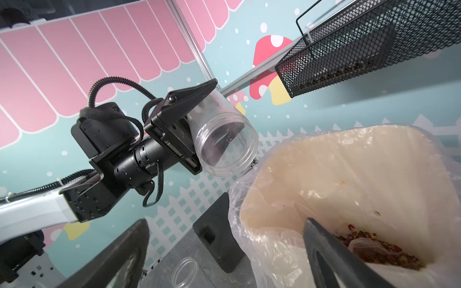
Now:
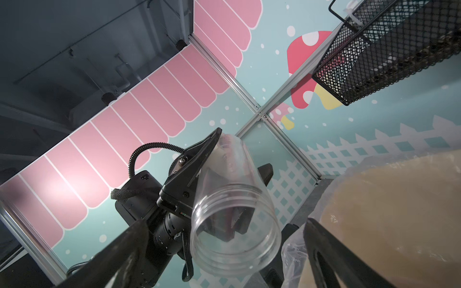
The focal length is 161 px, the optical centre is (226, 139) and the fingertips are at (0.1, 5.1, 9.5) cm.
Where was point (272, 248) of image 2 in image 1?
[248, 159]
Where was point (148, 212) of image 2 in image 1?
[116, 143]
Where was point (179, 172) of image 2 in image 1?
[173, 105]
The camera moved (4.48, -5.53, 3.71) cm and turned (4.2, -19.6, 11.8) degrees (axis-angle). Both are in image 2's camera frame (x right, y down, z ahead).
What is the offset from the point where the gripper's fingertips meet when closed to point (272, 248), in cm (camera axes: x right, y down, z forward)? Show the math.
In image 1: (248, 159)
Lens distortion: small
Without the rotation = (248, 159) rotated by (-4.2, 19.6, -11.8) degrees = (315, 163)
Shift in y = 163 − 248 = -85 px
Pixels from centre = 163 − 139 = 24 px
Depth = (focal length × move down − pixels from centre × move ahead) / shift = (161 × (-5.53) − 24 × 3.71) / (-85) = (-890.33 − 89.04) / (-85) = -979.37 / (-85) = 11.5 cm
Right of the camera ≈ 3.2 cm
Down from the camera ≈ 7.3 cm
Offset = (right, down, depth) − fingertips = (3.2, 7.3, 11.5) − (0.1, 5.1, 9.5) = (3.1, 2.2, 2.0) cm
If I closed now, would that point be between the fingertips? no
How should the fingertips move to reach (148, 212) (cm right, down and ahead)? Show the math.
In image 1: (116, 143)
Lens distortion: small, but non-square pixels can throw off triangulation
Depth by eye ≈ 23.6 cm
Right of the camera ≈ -11.5 cm
Down from the camera ≈ 10.0 cm
Offset = (right, down, depth) − fingertips = (-11.5, 10.0, 23.6) − (0.1, 5.1, 9.5) = (-11.6, 4.9, 14.1) cm
If I closed now, would that point be between the fingertips? no
